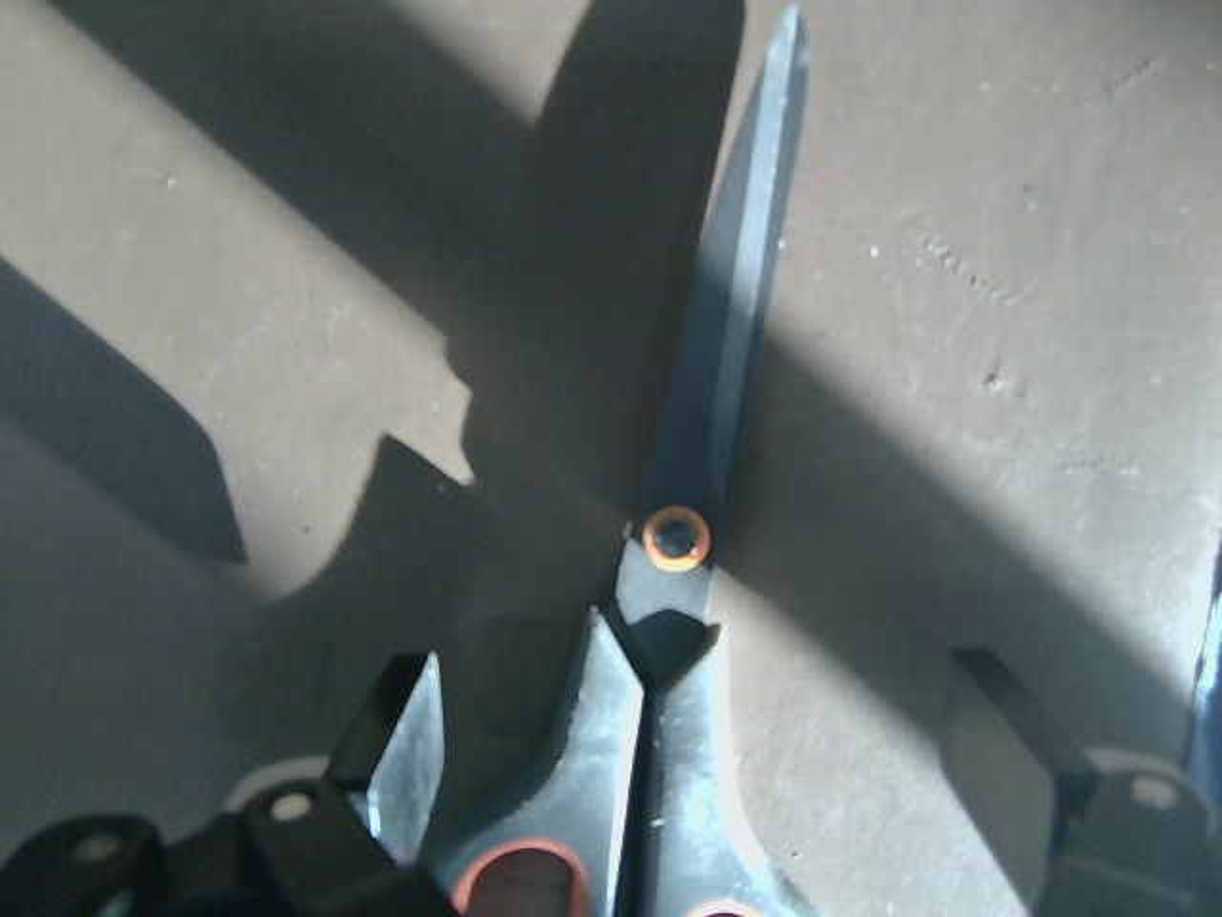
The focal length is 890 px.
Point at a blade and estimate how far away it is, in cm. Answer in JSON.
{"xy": [707, 400], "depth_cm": 14.2}
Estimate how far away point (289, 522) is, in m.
0.15
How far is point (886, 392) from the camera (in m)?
0.14
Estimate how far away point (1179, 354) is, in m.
0.14
